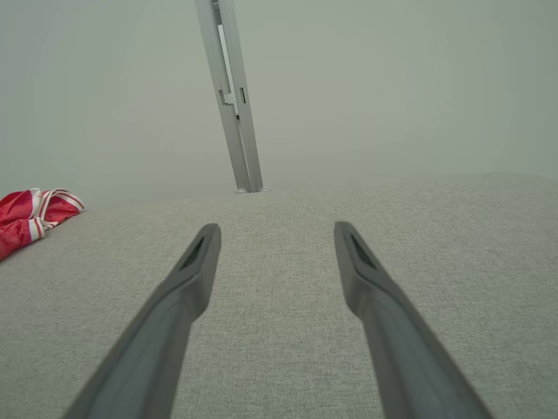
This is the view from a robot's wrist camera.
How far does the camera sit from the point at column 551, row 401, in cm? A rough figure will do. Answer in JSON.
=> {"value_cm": 17}
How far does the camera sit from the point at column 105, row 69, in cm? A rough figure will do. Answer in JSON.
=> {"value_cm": 67}
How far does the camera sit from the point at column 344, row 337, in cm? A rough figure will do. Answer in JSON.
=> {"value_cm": 22}
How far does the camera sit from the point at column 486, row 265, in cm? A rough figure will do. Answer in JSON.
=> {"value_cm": 27}
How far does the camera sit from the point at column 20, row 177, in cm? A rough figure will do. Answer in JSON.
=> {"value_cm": 83}
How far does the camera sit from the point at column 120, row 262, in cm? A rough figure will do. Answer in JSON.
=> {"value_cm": 33}
